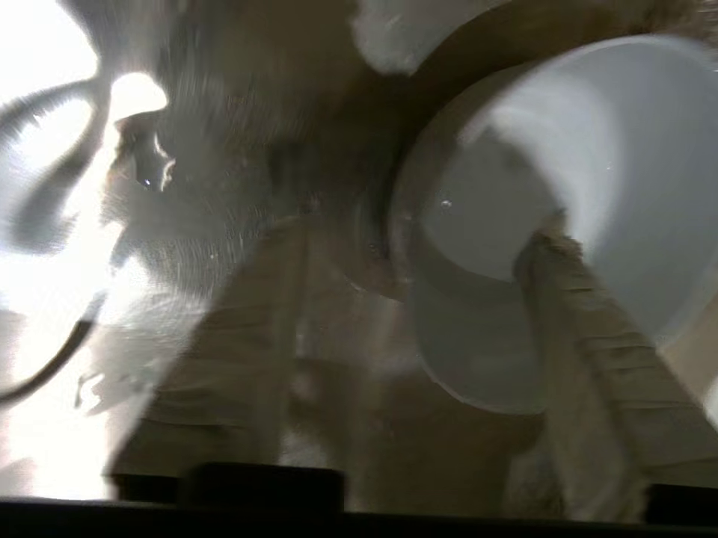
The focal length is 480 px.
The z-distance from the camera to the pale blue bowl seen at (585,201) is 18.5 cm.
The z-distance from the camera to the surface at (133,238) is 15.4 cm.
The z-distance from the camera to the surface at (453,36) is 14.6 cm.
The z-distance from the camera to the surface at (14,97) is 12.8 cm.
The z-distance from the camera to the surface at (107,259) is 15.5 cm.
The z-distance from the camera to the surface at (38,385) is 16.2 cm.
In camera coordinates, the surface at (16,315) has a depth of 15.6 cm.
